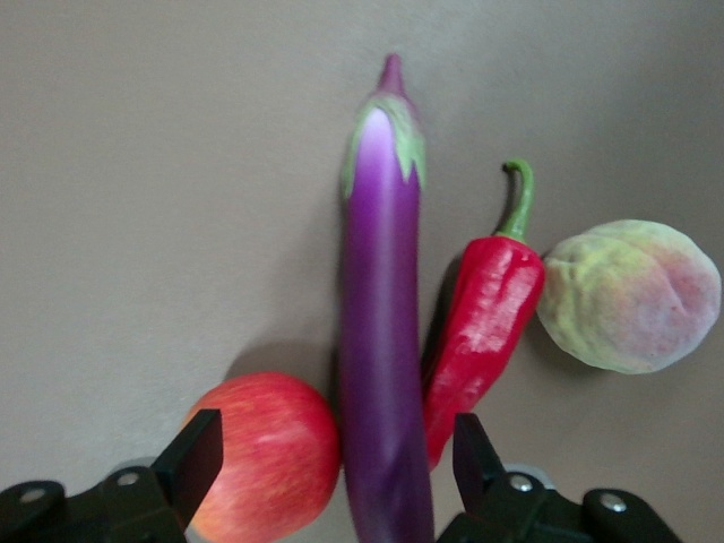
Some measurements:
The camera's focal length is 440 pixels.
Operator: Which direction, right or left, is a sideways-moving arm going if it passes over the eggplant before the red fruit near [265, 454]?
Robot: left
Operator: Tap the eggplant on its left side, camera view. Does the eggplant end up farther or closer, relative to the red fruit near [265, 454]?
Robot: farther
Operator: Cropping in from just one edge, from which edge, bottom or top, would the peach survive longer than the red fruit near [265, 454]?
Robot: bottom
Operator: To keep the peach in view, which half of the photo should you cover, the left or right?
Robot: left
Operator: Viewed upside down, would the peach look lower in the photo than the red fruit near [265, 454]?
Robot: yes
